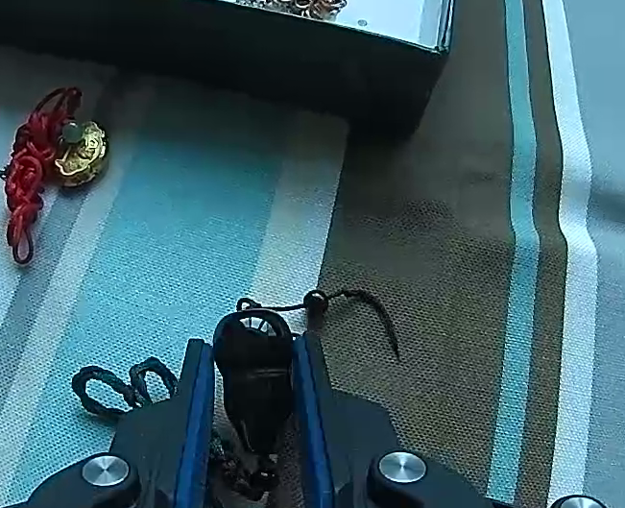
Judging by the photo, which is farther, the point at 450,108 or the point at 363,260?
the point at 450,108

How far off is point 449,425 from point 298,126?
94mm

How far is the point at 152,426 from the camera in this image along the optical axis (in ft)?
0.304

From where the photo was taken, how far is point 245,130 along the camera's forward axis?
0.548ft

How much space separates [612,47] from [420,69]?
11.8 centimetres

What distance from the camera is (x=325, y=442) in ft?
0.295

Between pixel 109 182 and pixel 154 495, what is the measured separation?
0.331 feet

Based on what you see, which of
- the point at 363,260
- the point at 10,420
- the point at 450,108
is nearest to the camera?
the point at 10,420

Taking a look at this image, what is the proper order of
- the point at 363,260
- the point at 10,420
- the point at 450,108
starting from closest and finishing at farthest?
the point at 10,420 < the point at 363,260 < the point at 450,108

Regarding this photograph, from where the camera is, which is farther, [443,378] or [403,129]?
[403,129]

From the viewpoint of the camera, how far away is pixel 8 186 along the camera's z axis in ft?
0.455

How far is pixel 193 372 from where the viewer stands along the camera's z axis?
11.0 centimetres

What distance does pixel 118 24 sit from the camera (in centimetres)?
15.5

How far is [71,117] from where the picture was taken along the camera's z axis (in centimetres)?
15.3

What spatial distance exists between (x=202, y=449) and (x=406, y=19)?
6.44 inches

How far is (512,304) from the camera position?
0.494ft

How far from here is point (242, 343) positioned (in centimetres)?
12.2

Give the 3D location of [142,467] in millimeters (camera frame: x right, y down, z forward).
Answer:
(-25, 33, 83)

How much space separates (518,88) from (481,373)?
101 millimetres

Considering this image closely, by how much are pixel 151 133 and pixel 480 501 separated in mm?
133

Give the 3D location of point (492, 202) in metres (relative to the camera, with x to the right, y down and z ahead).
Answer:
(0.052, -0.014, 0.164)

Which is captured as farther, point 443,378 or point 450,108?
point 450,108

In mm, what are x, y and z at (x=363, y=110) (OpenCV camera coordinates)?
(15, -42, 168)
